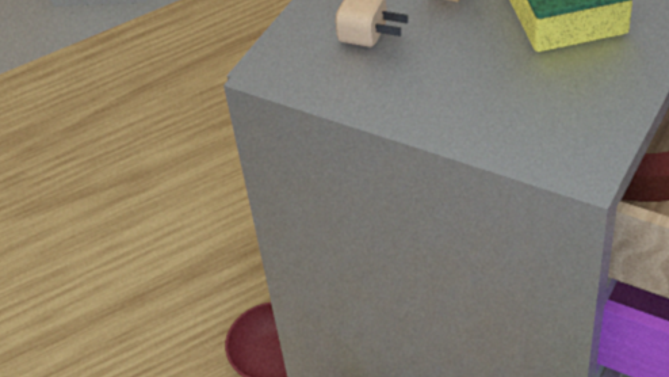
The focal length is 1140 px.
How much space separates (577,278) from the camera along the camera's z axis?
66.8 cm

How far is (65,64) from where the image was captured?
4.883 feet

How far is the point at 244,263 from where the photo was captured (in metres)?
1.232

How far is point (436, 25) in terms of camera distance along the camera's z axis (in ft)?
2.394

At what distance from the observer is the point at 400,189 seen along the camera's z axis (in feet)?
2.274

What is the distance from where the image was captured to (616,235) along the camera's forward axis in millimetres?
670

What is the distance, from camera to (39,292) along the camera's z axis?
1.231m

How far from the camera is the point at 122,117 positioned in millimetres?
1408

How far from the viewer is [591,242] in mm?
640
